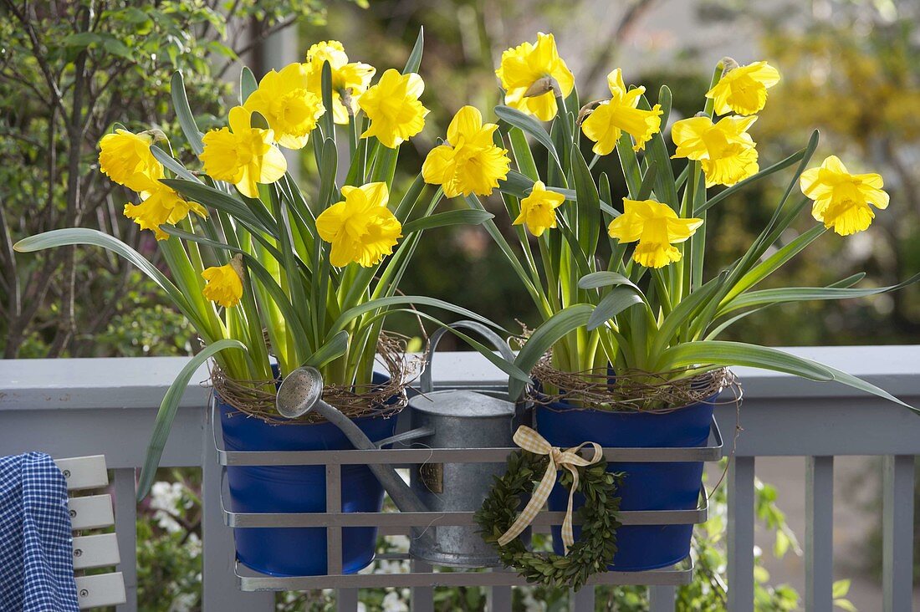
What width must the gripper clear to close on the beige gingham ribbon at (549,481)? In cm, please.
It measures about 7.1 centimetres.

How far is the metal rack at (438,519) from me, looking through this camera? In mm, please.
Maybe 1323 millimetres.

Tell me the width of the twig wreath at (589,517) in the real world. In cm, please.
Somewhere near 12.7 centimetres.

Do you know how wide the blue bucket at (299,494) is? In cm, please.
17.9 centimetres, roughly.

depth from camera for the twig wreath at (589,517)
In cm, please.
It's roughly 129.9 centimetres from the lens.

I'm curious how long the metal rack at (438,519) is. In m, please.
Approximately 0.456 metres.

